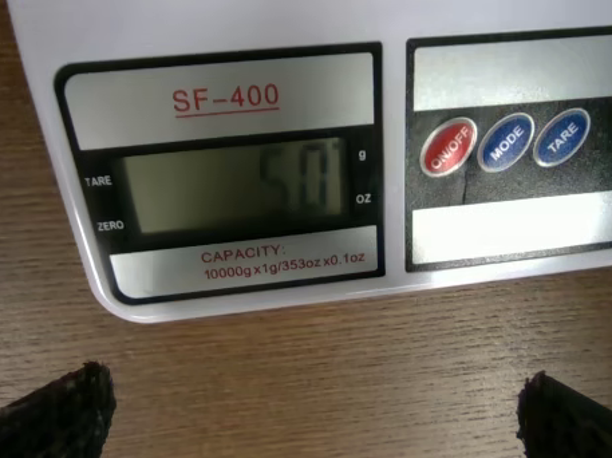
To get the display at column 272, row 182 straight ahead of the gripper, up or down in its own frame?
For pointing at the display at column 272, row 182, the required vertical shift in the end effector's frame is up.
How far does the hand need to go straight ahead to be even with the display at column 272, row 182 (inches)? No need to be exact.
The forward distance from the fingertips along the tool axis to the display at column 272, row 182 is 1 in.
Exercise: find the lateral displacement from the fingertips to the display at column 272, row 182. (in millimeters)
The lateral offset of the display at column 272, row 182 from the gripper fingertips is 11 mm to the left.
